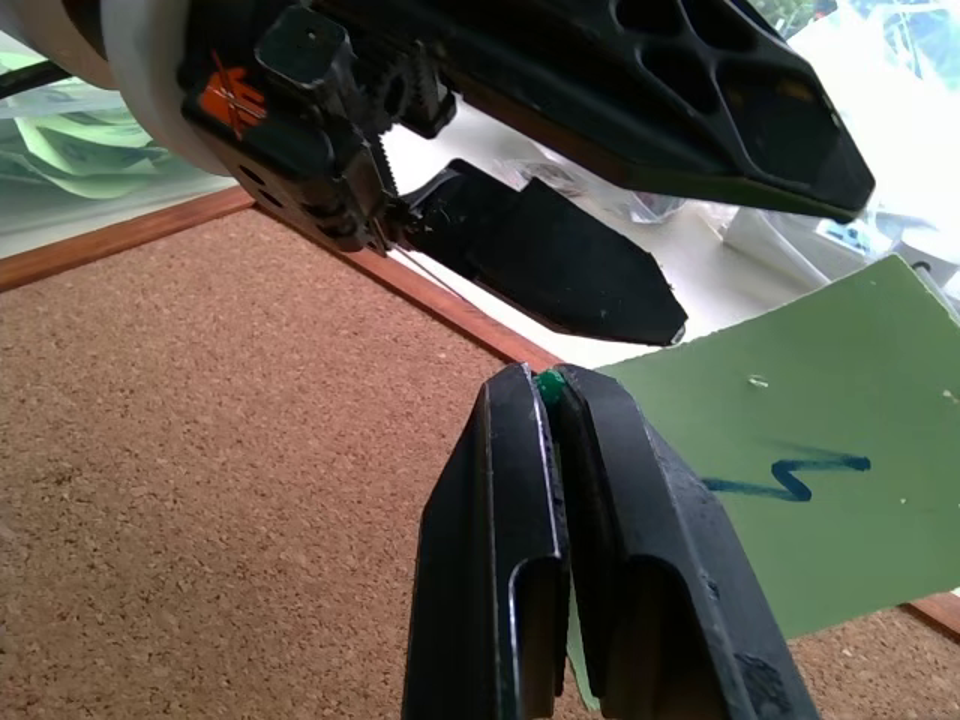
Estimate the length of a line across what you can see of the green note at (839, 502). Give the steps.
Actual size ≈ 5.3 cm
Edge pixels: (767, 315), (880, 607)
Size in pixels = √((880 − 767)² + (607 − 315)²) = 313 px
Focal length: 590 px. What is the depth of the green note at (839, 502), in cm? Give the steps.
Distance = focal length × actual size / size in pixels = 590 × 5.3 / 313 = 10.0 cm
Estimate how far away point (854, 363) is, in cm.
10.5
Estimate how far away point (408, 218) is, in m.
0.123
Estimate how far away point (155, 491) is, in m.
0.178
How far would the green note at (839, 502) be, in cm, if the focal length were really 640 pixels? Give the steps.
Distance = focal length × actual size / size in pixels = 640 × 5.3 / 313 = 10.8 cm
